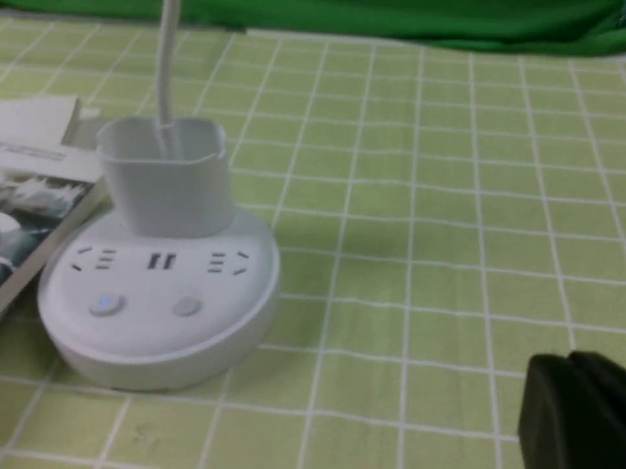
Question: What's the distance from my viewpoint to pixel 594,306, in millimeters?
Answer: 365 mm

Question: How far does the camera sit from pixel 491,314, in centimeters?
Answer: 35.9 cm

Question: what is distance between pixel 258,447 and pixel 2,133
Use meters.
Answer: 0.303 m

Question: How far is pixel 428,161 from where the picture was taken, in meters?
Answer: 0.472 m

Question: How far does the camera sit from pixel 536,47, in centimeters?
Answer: 60.6 cm

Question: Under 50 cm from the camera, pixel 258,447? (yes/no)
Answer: yes

